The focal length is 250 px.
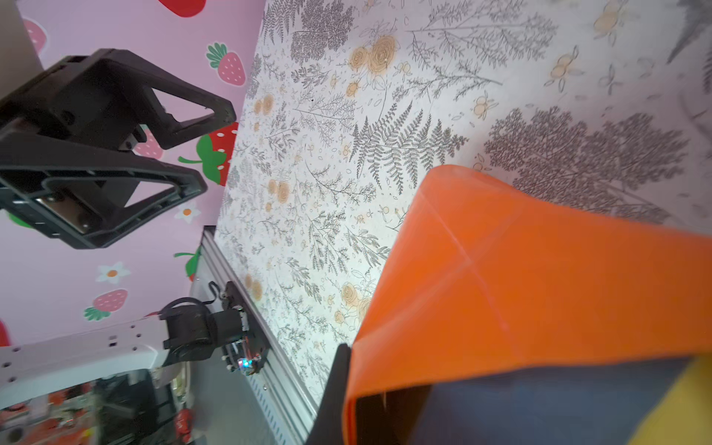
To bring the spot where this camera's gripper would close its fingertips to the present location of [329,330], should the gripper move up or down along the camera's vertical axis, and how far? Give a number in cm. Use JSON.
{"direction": "down", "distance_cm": 10.7}

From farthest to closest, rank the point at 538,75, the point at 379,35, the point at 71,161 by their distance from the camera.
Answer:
the point at 379,35 > the point at 538,75 > the point at 71,161

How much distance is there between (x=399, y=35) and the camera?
1.018ft

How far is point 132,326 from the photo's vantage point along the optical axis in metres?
0.38

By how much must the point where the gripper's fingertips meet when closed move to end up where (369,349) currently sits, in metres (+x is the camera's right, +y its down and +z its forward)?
(0.006, -0.009, -0.011)

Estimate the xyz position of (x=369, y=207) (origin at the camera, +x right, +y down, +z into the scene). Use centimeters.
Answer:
(2.4, -1.3, 33.4)

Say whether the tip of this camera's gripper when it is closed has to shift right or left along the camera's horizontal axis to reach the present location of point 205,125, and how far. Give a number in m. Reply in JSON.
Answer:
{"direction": "left", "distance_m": 0.111}

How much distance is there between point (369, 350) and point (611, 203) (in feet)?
0.72

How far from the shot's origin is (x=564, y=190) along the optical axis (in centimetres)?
20.2

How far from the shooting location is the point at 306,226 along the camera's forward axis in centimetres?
42.0

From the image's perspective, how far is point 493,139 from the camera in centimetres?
23.8

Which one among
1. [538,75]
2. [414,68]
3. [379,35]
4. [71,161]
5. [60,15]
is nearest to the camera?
[71,161]

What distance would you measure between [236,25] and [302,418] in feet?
2.49

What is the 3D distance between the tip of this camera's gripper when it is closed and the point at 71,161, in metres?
0.15

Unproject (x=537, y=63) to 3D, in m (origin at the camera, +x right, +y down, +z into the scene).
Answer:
(0.162, -0.126, 0.217)

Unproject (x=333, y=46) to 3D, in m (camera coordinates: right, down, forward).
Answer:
(-0.028, -0.249, 0.389)

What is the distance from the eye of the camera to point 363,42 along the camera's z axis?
0.35 m

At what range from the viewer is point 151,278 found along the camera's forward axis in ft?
2.25

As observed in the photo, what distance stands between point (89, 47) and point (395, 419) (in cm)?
70.0

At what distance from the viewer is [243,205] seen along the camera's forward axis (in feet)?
1.89

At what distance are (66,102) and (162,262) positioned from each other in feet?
2.25

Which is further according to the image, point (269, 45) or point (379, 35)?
point (269, 45)

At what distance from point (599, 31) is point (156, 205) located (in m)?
0.34

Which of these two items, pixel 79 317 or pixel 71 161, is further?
pixel 79 317

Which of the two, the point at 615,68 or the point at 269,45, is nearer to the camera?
the point at 615,68

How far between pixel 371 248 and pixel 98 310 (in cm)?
75.9

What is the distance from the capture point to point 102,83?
0.15 m
